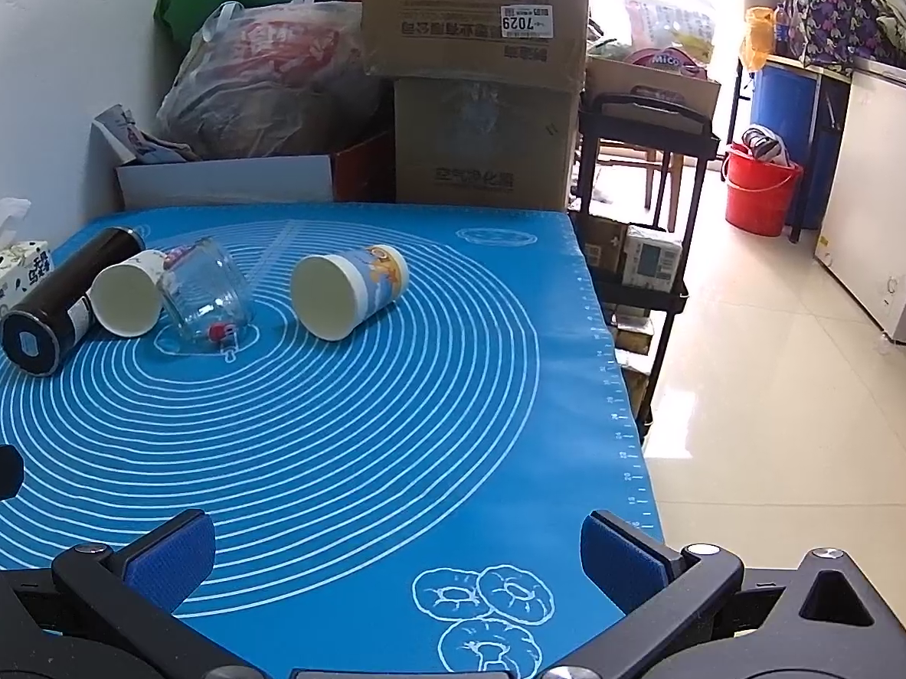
If this photo were rotated a full 360 degrees, would the white paper cup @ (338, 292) end up to the left or right of the black tumbler?
A. left B. right
B.
If the camera turned away from the black tumbler by mistake, from which edge of the view would the black tumbler leave, left or right?
A. right B. left
B.
Which side of the photo is the white box @ (653, 254) not on, left or right?
A. right B. left
B.
